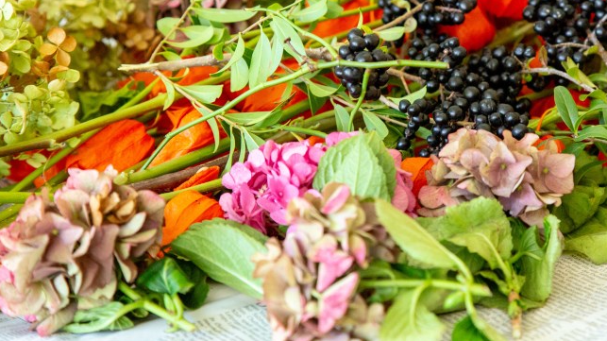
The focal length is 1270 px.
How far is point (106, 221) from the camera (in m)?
0.634
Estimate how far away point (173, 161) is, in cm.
71.8
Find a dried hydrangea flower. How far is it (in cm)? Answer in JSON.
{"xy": [498, 174], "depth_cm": 66.7}
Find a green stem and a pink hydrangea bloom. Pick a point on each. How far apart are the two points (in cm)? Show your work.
Green stem: at (293, 77), depth ≈ 70.2 cm
Pink hydrangea bloom: at (289, 180), depth ≈ 65.8 cm
Difference across the image ≈ 5.3 cm
Depth difference = 70.2 − 65.8 = 4.4 cm
Straight-line distance = √(difference across the image² + depth difference²) = √(5.3² + 4.4²) = 6.9 cm
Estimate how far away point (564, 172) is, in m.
0.677
